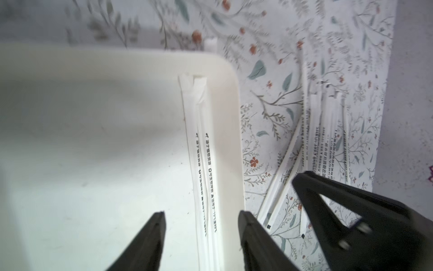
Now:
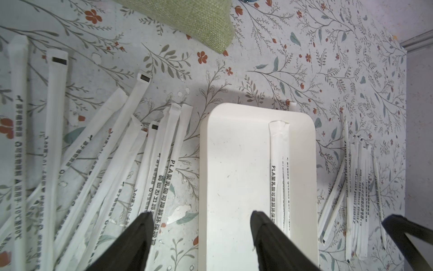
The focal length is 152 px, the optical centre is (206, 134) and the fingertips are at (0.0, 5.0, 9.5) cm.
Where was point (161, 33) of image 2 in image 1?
out of view
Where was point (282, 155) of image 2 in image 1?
[195, 130]
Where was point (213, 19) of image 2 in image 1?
out of view
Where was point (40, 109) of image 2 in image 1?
out of view
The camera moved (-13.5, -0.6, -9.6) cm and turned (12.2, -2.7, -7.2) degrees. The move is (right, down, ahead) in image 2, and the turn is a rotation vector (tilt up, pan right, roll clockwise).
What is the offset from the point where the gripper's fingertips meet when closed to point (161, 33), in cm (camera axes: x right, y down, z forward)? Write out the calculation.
Same point in image 1: out of view, so can't triangulate
Estimated depth ≈ 18.6 cm
Right of the camera ≈ -5.4 cm
Down from the camera ≈ -11.5 cm
From the fingertips = (right, down, depth) - fingertips = (-5.4, -11.5, 18.6) - (0.0, 5.0, 9.5) = (-5.4, -16.5, 9.1) cm
Is that point where the fingertips would close? no
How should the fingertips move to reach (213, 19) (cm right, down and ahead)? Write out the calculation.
Same point in image 1: out of view, so can't triangulate
Estimated depth ≈ 13.5 cm
Right of the camera ≈ 0.7 cm
Down from the camera ≈ -9.6 cm
From the fingertips = (right, down, depth) - fingertips = (0.7, -9.6, 13.5) - (0.0, 5.0, 9.5) = (0.7, -14.6, 4.0) cm
Is that point where the fingertips would close? no
